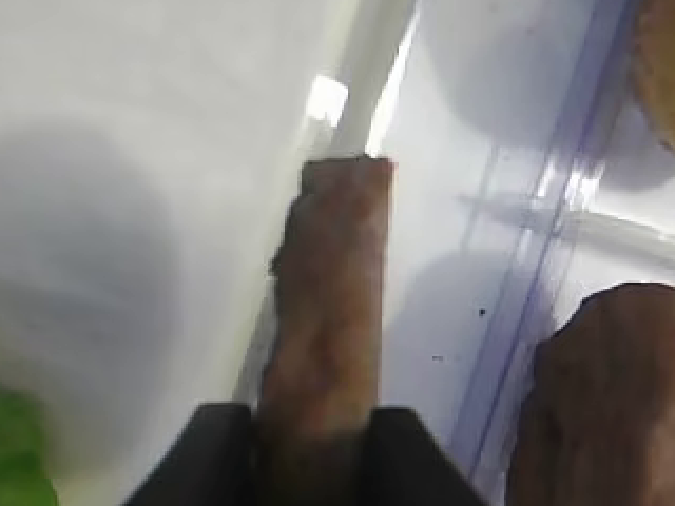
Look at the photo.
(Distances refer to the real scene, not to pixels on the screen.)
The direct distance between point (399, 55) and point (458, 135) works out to 28 mm.
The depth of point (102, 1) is 282 mm.
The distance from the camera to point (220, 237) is 286 mm.
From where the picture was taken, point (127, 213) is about 285 mm away.
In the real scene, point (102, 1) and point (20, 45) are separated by 26 mm, point to point.
